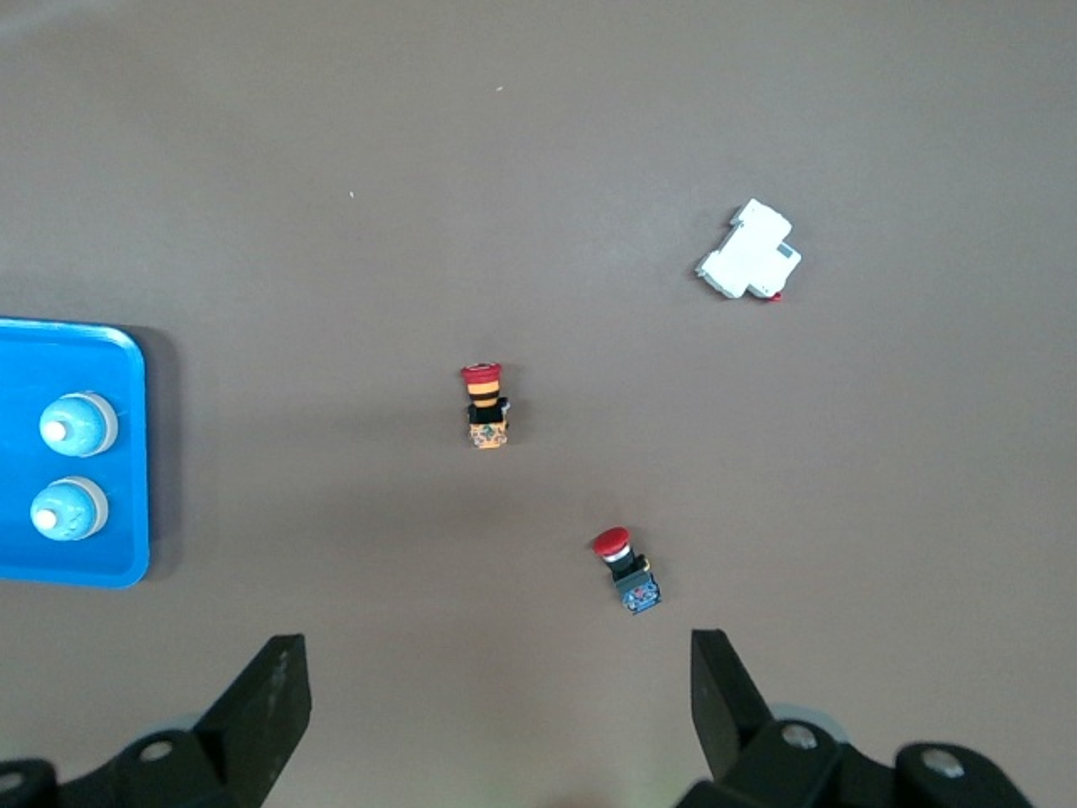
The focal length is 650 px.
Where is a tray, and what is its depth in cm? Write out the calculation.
Location: (51, 361)
Edges: (74, 324), (74, 583)
Apparent span = 583 - 324 = 259 px
True span ~ 26.1 cm
Distance from the camera = focal length * true span / apparent span = 650 * 26.1 / 259 = 65.5 cm
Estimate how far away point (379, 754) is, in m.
0.697
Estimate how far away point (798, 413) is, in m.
0.618
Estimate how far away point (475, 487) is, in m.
0.645
